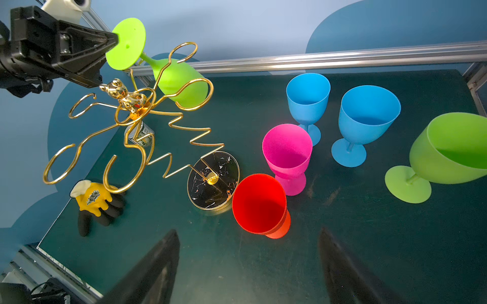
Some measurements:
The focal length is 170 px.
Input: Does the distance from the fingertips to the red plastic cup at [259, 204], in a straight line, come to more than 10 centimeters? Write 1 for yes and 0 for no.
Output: 1
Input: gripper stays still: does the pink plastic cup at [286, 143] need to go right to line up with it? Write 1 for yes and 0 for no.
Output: 0
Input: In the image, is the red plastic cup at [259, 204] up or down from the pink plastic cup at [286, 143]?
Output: down
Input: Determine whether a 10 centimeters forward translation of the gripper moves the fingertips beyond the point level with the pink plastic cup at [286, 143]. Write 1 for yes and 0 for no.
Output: 0
